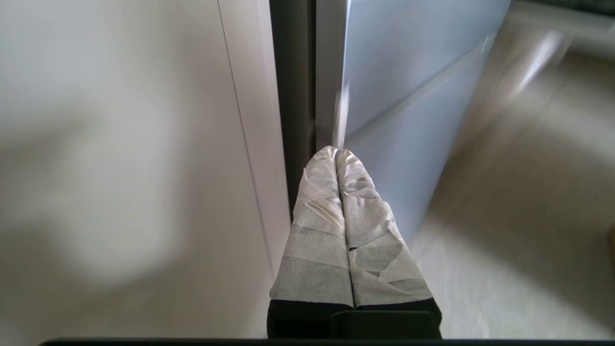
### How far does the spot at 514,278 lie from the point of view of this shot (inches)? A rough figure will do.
45 in.

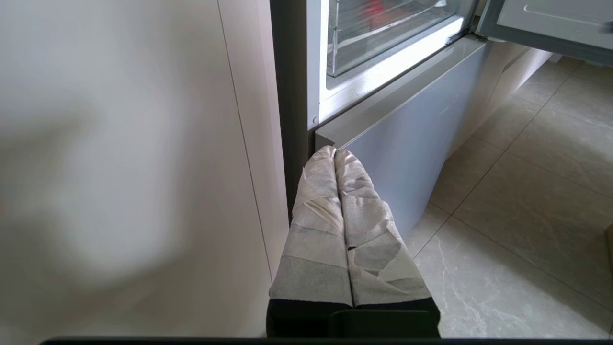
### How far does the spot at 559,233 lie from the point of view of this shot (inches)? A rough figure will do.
50 in.

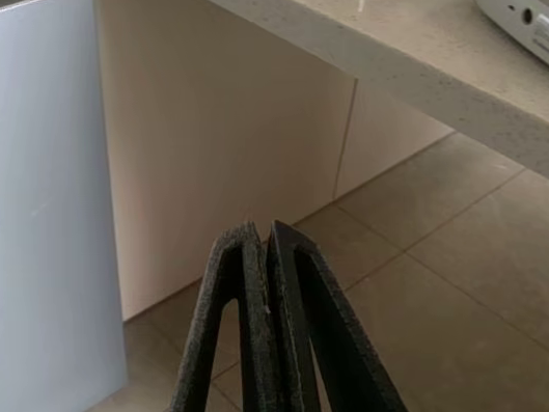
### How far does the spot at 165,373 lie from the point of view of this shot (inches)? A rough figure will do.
50 in.

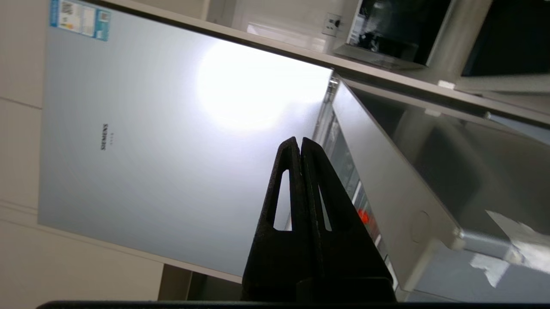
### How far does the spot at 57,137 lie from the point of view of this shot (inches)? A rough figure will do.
30 in.

